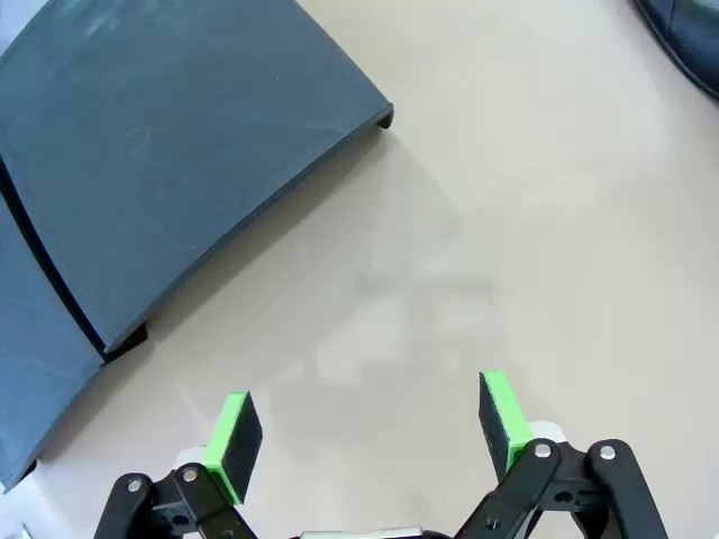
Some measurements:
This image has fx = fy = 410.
Operator: Farther one, point (285, 133) or point (490, 166)?
Robot: Point (490, 166) is more distant.
Operator: Which one is less deep in the scene, point (228, 253) or point (238, 227)?
Robot: point (238, 227)
Operator: What depth does the camera see point (657, 116) at?
Robot: About 22.5 centimetres.
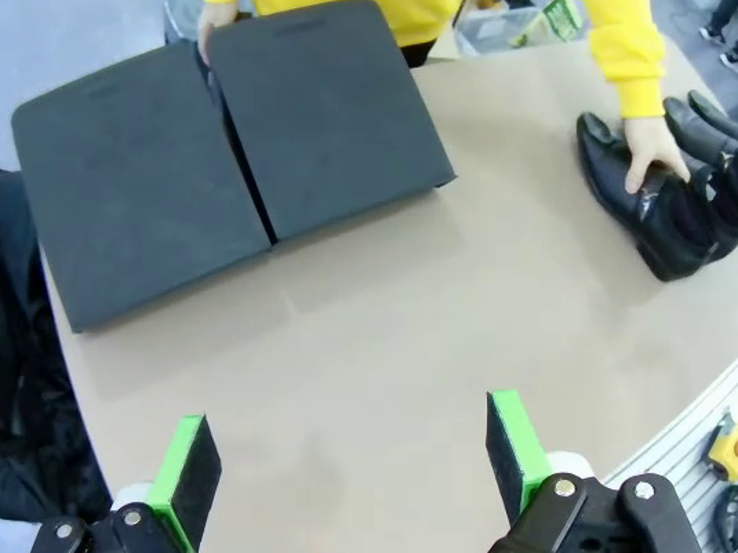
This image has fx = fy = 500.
Operator: Farther one, point (544, 130) or point (240, 102)?
Robot: Point (544, 130) is more distant.
Operator: Which one is less deep in the scene, point (629, 42) or point (141, 133)?
Robot: point (141, 133)
Operator: What depth does the camera see point (257, 487) at?
Robot: About 46.0 centimetres.
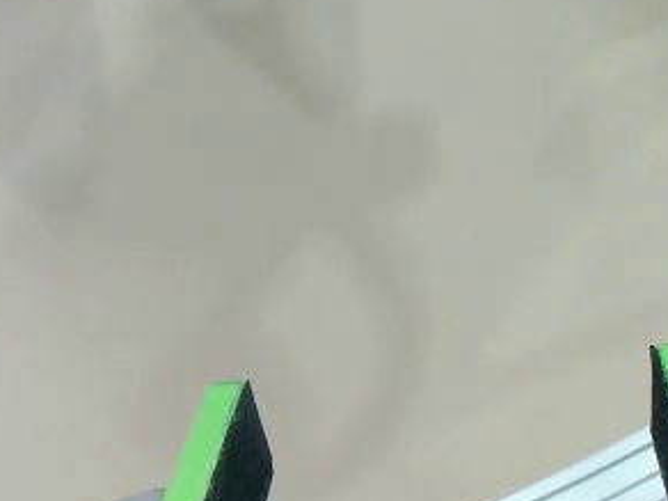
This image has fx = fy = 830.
Operator: Which one is less deep in the scene, point (342, 122) or point (495, 442)?
Robot: point (342, 122)
Operator: What depth does the camera see point (506, 392) at?
Robot: About 42.0 centimetres.
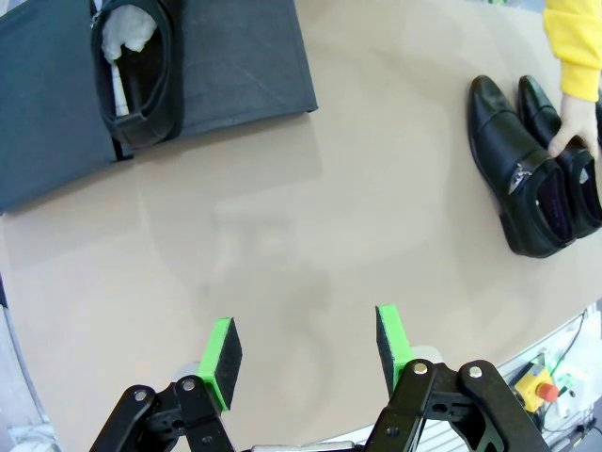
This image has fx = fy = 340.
Operator: Which one is less deep in the scene, point (262, 75) or point (157, 65)?
Robot: point (157, 65)
Operator: What depth does the camera see point (115, 388) at?
Robot: About 35.7 centimetres.
